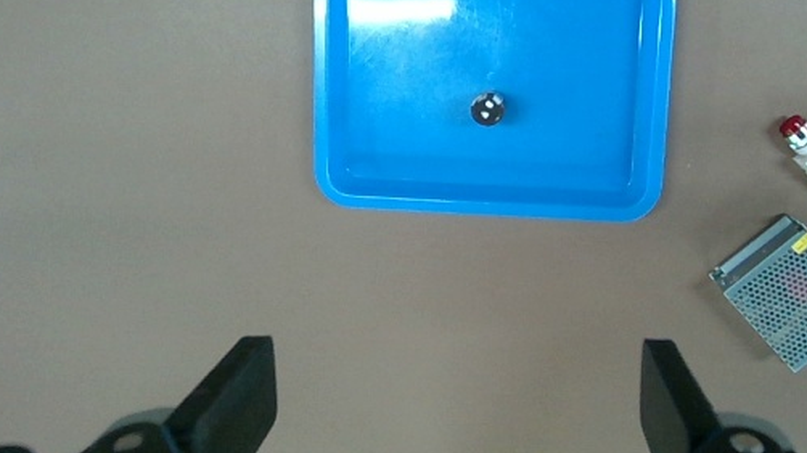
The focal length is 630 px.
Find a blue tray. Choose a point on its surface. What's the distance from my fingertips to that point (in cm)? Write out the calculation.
Where the fingertips would meet: at (457, 374), depth ≈ 16.4 cm
Blue tray: at (433, 20), depth ≈ 60.6 cm
Ahead = object depth - fingertip depth = 60.6 - 16.4 = 44.2 cm
Right of the fingertips ≈ -5.2 cm
Down from the fingertips ≈ -17.7 cm
Straight-line distance = √(ahead² + right² + down²) = √(44.2² + (-5.2)² + (-17.7)²) = 47.9 cm
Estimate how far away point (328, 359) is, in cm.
66.3
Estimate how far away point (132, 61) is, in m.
0.63
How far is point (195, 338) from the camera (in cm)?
66.7
